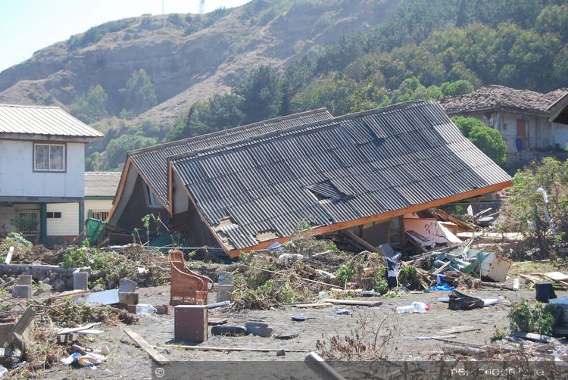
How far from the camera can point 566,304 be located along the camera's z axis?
872 cm

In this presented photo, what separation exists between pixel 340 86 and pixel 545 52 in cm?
1566

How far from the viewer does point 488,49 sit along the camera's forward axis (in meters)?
55.8

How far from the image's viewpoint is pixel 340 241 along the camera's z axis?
19.8 meters

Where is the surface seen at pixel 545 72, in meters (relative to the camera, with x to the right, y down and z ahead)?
(18.65, -8.39, 50.47)

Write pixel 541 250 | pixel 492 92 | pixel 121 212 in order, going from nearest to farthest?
pixel 541 250 < pixel 121 212 < pixel 492 92

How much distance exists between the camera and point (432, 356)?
24.7 feet

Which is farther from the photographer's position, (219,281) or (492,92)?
(492,92)

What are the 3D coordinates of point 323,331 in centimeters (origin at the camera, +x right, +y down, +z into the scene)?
(56, 201, 1000)

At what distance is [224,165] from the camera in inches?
834

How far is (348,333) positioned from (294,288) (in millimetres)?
4120

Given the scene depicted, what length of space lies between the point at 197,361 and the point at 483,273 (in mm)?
8903

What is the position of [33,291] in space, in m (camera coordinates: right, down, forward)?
(-5.85, 2.36, 16.55)

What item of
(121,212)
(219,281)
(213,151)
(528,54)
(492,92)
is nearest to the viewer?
(219,281)

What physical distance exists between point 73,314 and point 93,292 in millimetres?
4089

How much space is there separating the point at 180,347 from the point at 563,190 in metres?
13.6

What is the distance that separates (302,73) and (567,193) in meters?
53.8

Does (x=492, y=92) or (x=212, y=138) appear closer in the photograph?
(x=212, y=138)

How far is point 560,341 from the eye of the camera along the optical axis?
8414mm

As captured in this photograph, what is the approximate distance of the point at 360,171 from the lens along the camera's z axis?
21.7 metres

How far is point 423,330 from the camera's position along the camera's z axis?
9727 mm

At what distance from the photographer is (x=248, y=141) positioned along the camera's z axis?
22375 mm

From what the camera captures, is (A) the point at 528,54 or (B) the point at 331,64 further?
(B) the point at 331,64
